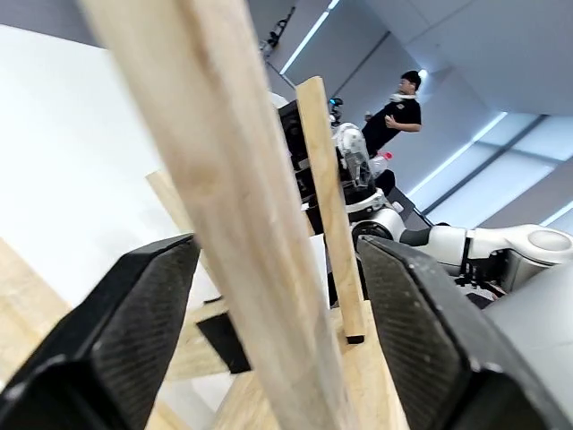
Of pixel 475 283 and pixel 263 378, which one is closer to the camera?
pixel 263 378

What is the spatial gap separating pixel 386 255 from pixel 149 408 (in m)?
0.073

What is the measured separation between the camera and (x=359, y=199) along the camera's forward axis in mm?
331

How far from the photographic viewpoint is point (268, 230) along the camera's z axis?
70 millimetres

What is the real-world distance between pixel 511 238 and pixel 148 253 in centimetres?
38.7

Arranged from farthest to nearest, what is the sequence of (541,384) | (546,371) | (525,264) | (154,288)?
(525,264) > (546,371) > (154,288) > (541,384)

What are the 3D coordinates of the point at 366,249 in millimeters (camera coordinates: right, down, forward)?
(27, 7, 93)

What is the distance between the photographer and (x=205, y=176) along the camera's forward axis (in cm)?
6.5

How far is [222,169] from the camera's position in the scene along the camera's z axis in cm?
6.5

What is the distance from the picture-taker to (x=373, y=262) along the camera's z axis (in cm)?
8.7

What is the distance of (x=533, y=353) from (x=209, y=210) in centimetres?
26.3

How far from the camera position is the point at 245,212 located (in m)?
0.068

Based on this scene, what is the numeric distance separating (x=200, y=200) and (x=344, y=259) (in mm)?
145

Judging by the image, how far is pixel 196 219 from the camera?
0.069m

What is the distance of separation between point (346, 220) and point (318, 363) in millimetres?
125

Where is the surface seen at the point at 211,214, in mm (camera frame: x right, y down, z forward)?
(-19, -4, 68)

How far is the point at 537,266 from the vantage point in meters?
0.285

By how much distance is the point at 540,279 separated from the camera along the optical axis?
25.7cm

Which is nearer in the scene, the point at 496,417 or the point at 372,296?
the point at 496,417

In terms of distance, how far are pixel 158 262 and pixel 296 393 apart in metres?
0.059

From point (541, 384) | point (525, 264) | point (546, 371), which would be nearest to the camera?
point (541, 384)

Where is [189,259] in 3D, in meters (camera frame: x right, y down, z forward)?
(-0.032, 0.010, 0.090)

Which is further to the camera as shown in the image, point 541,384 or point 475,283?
point 475,283
